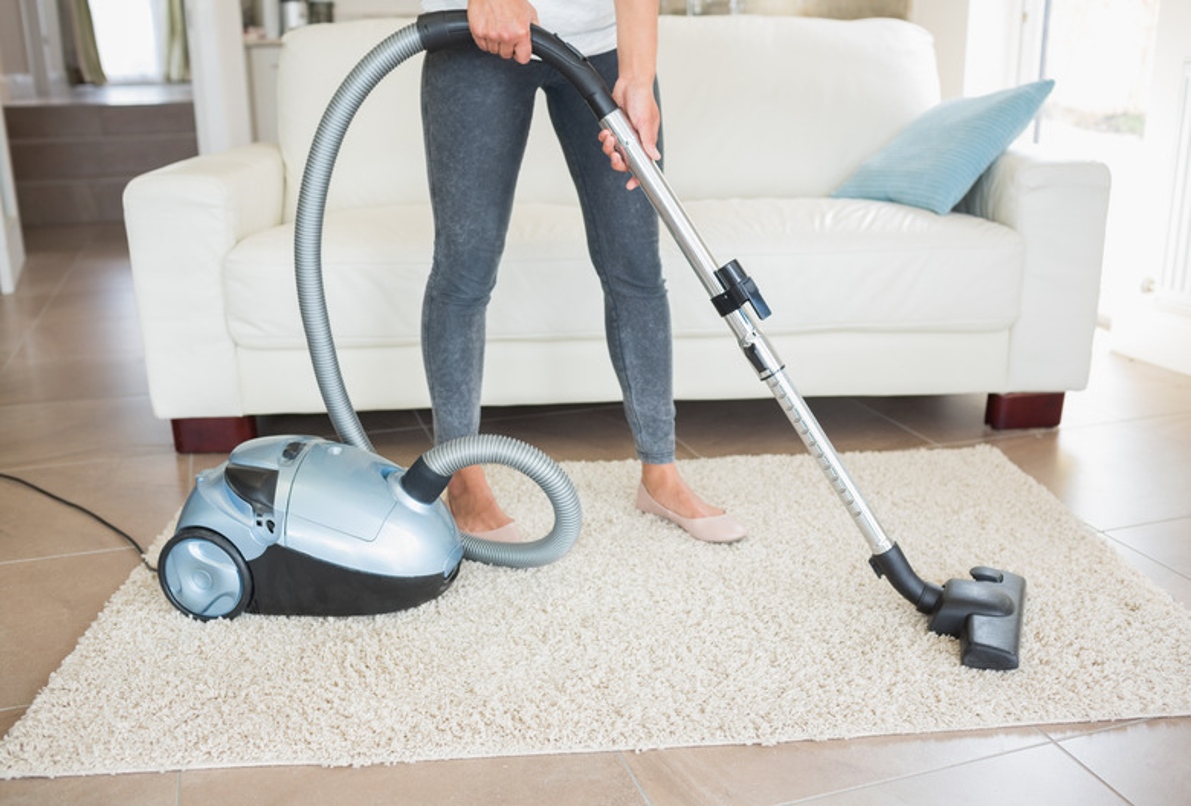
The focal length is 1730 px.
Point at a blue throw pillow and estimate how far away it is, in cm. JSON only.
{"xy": [945, 150], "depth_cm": 347.4}
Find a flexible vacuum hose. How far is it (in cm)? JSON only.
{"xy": [330, 359], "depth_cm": 264.7}
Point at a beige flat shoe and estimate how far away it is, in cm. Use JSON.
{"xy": [695, 524], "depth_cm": 283.4}
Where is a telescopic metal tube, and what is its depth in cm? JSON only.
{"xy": [747, 333], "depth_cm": 242.2}
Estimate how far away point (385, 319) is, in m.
3.260
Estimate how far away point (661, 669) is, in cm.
243.5
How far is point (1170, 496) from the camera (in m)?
3.053
